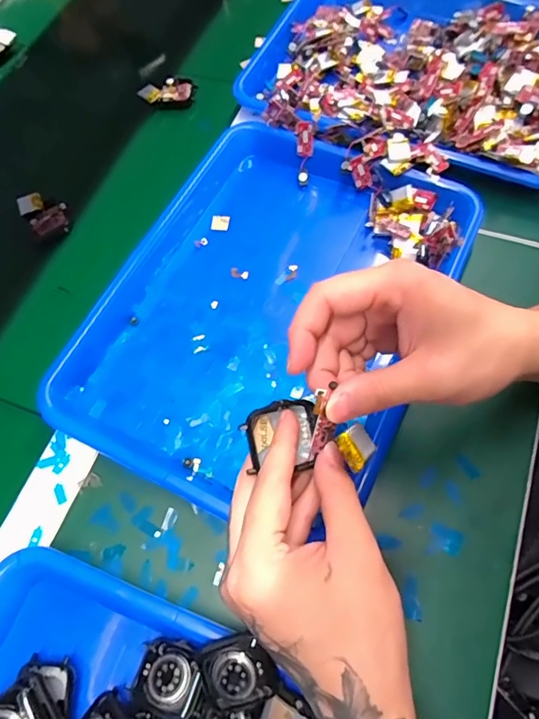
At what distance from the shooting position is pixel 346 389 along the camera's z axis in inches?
9.46

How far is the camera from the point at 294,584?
197 millimetres

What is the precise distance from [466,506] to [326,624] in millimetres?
174

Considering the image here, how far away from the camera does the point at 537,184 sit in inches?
15.83

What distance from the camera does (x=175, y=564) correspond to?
1.068 feet

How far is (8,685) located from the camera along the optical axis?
11.29 inches

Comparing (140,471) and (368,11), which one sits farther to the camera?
(368,11)

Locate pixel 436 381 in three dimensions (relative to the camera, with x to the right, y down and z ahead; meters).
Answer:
(0.082, 0.011, 0.232)

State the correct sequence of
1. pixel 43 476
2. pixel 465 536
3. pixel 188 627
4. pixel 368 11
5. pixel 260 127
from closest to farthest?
1. pixel 188 627
2. pixel 465 536
3. pixel 43 476
4. pixel 260 127
5. pixel 368 11

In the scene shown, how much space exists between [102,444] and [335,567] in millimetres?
197

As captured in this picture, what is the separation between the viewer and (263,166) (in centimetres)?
45.8

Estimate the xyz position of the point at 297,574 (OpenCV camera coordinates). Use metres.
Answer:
(0.012, 0.091, 0.200)

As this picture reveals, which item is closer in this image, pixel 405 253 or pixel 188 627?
pixel 188 627

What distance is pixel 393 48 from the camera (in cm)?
51.3

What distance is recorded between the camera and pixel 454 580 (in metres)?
0.311

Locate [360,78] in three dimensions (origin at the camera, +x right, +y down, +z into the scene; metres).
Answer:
(0.093, -0.287, 0.484)

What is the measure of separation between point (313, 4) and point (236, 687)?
666mm

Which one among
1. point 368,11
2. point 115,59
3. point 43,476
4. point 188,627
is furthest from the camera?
point 115,59

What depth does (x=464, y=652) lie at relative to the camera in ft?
0.959

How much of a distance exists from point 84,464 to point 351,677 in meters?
0.243

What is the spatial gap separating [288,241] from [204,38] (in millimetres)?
1249

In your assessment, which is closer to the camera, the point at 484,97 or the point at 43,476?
the point at 43,476

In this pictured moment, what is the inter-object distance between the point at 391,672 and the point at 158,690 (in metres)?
0.153
